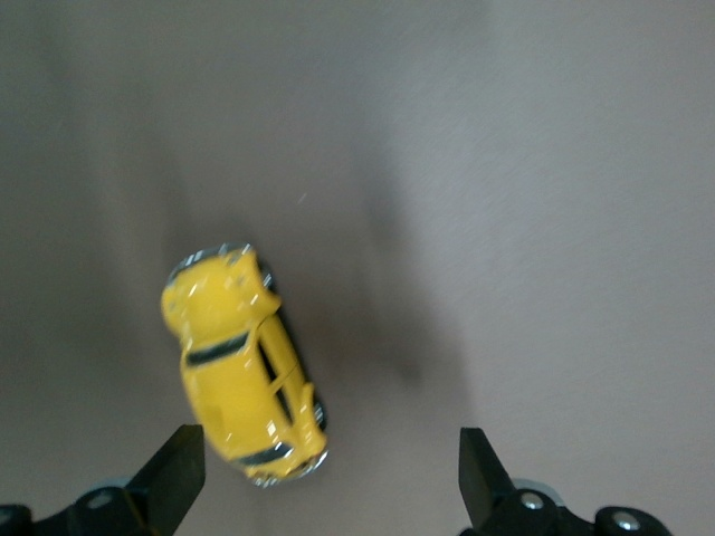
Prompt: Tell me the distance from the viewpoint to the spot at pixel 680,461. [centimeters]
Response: 20.2 cm.

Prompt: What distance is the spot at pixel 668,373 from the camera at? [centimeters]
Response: 19.7 cm.

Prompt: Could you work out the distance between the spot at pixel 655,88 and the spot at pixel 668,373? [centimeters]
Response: 12.7 cm.

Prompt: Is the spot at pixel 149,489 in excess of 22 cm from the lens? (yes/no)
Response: No.

